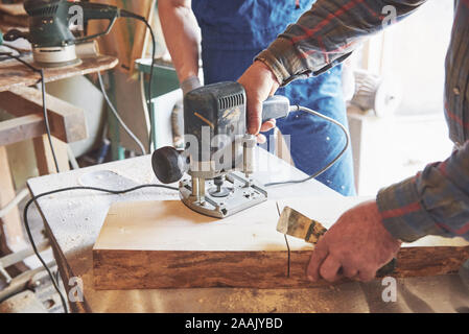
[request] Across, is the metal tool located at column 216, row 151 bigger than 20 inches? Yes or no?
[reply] No
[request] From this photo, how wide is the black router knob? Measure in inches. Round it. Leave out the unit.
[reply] 2
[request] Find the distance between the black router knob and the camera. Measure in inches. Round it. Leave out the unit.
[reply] 47
